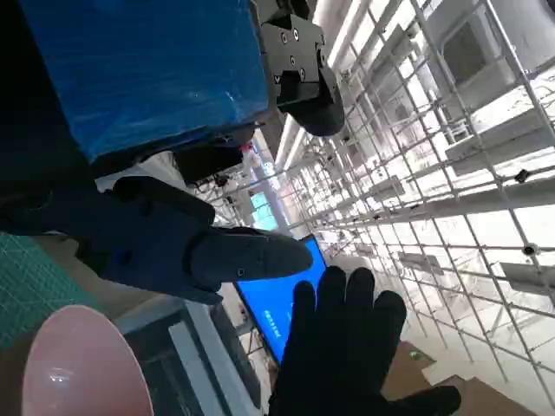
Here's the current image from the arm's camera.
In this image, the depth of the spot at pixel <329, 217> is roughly 6.10 m.
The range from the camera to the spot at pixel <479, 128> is 3.27 m.
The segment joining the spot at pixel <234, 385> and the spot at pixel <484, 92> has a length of 3.22 m.
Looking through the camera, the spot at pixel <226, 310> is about 1.42 m away.
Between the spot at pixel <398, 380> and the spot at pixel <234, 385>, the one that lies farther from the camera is the spot at pixel <398, 380>.
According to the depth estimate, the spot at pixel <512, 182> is 3.21 m from the camera.
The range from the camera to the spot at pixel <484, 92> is 3.02 m.
